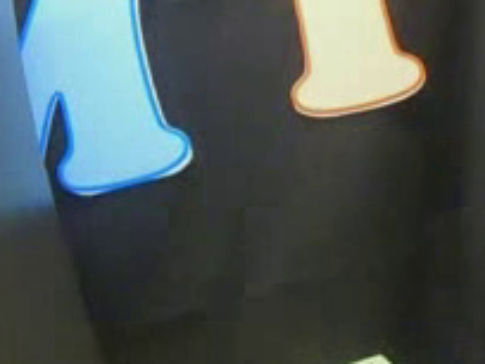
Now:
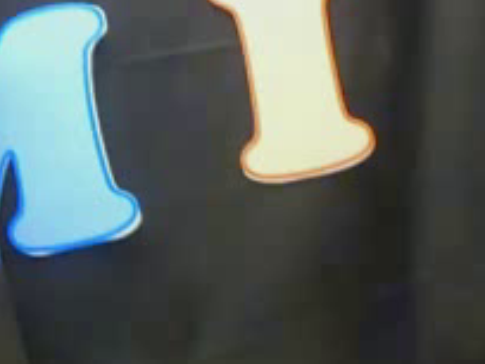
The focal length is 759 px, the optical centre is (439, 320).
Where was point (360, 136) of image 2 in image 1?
[411, 71]
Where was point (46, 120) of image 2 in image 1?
[94, 60]
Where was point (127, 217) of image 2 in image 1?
[178, 154]
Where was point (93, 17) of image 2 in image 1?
out of view
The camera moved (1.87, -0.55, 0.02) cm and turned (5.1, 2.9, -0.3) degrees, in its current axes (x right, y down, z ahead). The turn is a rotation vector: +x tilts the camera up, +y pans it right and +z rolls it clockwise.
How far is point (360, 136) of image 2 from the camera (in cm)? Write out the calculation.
Match in image 1: (411, 71)
Lens distortion: too large to triangulate
Depth ≈ 91.9 cm
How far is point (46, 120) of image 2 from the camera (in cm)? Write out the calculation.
Match in image 1: (94, 60)
Lens distortion: too large to triangulate
Depth ≈ 72.8 cm
